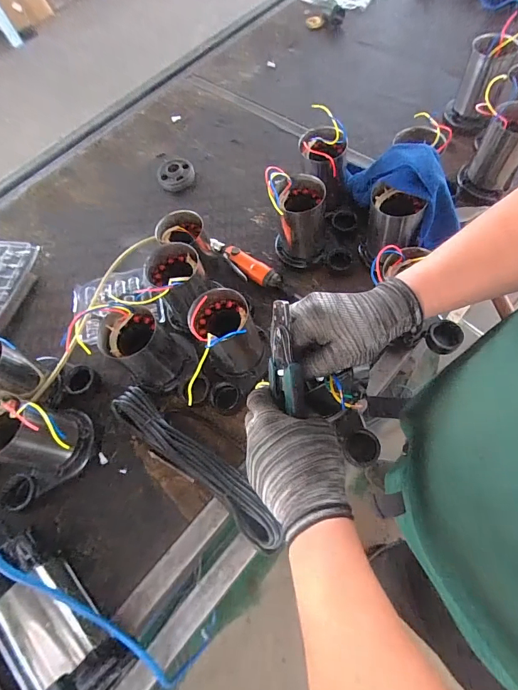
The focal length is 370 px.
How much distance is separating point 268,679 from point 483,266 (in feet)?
4.427

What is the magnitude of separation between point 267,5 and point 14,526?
157.6 centimetres

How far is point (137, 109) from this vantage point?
3.547ft

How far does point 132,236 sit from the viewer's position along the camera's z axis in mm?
908

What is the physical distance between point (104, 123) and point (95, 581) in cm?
115.0

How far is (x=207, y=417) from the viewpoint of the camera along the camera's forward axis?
26.83 inches

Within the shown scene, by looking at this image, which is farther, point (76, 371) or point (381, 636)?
point (76, 371)

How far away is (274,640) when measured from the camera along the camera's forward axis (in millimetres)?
1243

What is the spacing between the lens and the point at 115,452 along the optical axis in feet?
2.227

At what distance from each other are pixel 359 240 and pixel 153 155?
63.4cm

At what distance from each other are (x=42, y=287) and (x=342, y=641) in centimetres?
88.0

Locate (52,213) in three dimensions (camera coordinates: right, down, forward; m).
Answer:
(-0.520, -0.342, 0.951)

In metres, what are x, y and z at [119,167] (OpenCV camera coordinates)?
(-0.376, -0.489, 0.997)

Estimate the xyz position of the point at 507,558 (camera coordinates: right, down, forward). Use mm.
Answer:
(159, 134, 244)

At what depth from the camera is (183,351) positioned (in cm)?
68.8

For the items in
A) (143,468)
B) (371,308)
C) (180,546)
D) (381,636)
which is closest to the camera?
(381,636)

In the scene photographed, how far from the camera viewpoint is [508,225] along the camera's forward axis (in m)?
0.357

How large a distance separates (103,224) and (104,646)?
817 mm

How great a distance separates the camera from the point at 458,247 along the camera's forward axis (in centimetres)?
37.8

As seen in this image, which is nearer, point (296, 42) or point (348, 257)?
point (348, 257)

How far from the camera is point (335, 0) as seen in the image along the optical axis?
3.830 ft

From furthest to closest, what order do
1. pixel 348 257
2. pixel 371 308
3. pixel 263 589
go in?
pixel 263 589, pixel 348 257, pixel 371 308
